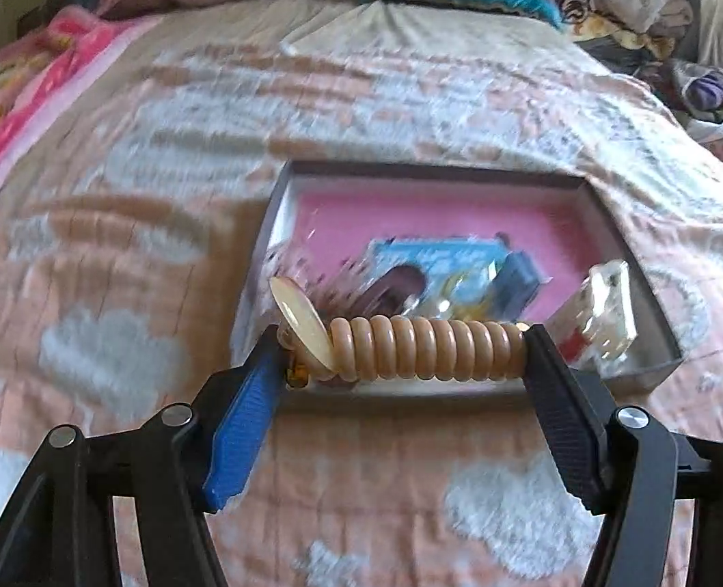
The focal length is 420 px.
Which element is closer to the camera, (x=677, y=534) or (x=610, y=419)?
(x=610, y=419)

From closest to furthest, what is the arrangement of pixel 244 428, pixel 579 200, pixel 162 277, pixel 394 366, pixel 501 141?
pixel 244 428 → pixel 394 366 → pixel 162 277 → pixel 579 200 → pixel 501 141

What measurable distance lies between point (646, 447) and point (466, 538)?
0.617ft

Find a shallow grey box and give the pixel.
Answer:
(635, 267)

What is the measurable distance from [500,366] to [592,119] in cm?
62.5

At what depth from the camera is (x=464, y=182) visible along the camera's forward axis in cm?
38.5

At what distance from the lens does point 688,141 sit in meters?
0.543

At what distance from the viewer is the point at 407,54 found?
25.31 inches

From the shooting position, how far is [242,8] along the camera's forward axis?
0.938 metres

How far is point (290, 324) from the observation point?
107 mm

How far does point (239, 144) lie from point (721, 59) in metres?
1.939

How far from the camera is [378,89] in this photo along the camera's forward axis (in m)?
0.556

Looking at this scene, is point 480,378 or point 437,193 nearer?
point 480,378

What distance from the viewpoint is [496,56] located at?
28.05 inches

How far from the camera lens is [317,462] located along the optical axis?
0.782 feet

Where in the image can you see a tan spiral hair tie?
(423, 350)

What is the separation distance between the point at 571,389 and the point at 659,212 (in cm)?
44.5

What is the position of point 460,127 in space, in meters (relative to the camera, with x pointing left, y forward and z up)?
(-0.126, 0.496, 0.210)

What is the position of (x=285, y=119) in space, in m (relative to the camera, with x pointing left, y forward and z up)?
(0.098, 0.486, 0.212)
